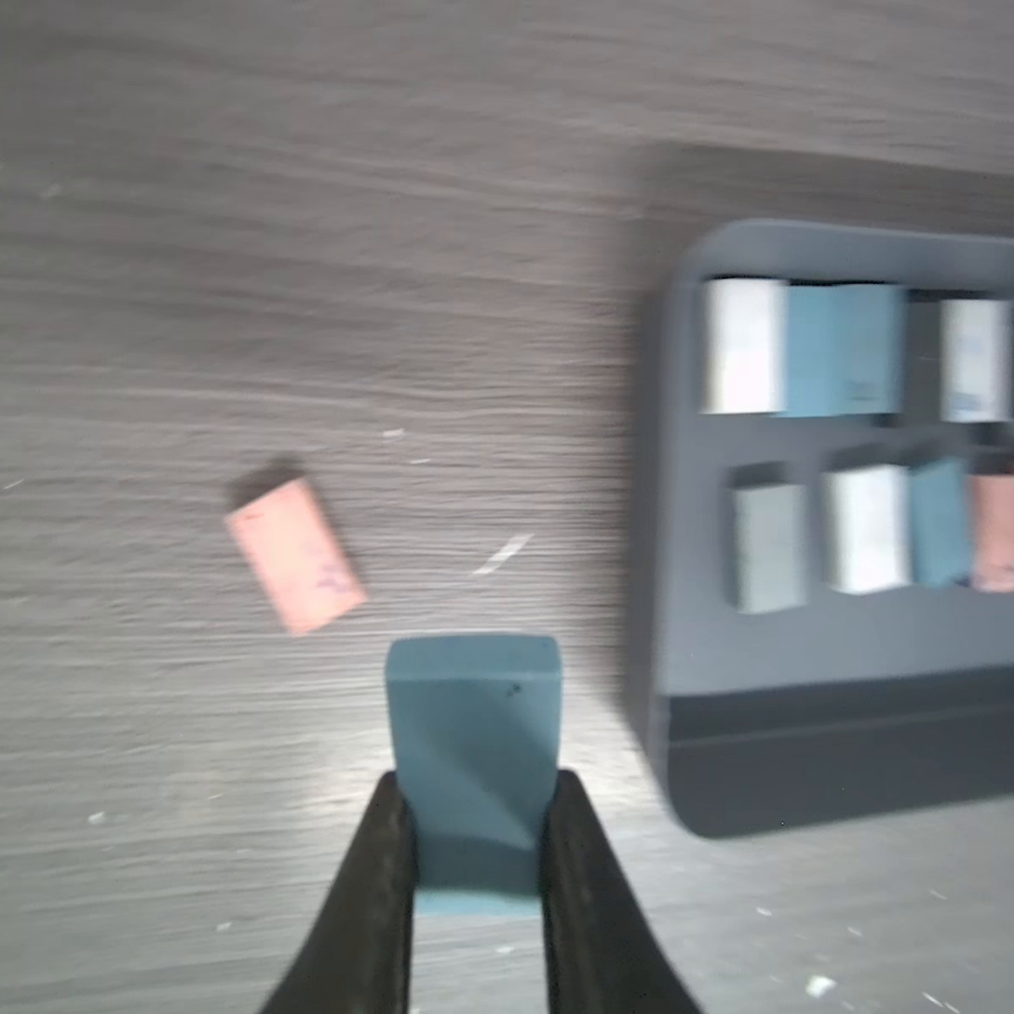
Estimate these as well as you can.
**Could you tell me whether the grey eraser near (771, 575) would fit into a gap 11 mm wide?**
No

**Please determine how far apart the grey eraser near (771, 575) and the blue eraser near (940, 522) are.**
72 mm

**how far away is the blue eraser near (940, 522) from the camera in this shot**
222 mm

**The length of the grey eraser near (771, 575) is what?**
45 mm

